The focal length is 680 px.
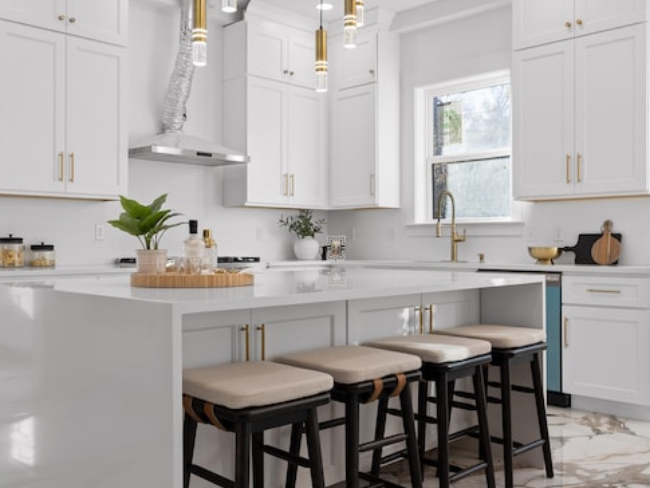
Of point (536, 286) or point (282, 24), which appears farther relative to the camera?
point (282, 24)

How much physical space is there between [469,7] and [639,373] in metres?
2.88

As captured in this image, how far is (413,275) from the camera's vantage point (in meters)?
3.06

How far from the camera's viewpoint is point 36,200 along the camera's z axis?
4375mm

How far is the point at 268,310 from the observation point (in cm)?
240

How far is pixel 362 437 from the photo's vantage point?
2804 millimetres

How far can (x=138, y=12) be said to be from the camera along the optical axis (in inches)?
196

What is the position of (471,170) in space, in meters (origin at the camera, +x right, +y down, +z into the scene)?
(1.16, -0.58, 5.48)

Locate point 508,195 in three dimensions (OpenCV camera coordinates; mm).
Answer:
(1395, -372, 5243)

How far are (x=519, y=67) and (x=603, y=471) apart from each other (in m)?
2.71

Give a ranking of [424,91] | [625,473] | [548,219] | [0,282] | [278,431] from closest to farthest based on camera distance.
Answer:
1. [278,431]
2. [625,473]
3. [0,282]
4. [548,219]
5. [424,91]

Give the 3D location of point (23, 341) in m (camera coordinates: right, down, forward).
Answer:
(-1.05, 0.34, 2.35)

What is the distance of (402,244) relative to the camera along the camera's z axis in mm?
5797

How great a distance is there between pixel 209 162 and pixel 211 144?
28 cm

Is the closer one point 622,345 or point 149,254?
point 149,254

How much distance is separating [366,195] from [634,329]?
7.84 feet

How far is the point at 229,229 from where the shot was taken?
5540mm

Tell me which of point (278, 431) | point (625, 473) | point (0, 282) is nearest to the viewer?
point (278, 431)

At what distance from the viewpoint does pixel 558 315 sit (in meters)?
4.17

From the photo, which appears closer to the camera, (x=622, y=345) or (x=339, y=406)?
(x=339, y=406)

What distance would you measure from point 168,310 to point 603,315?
3072 millimetres

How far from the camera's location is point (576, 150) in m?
4.39

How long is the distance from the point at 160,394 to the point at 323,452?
1.07m
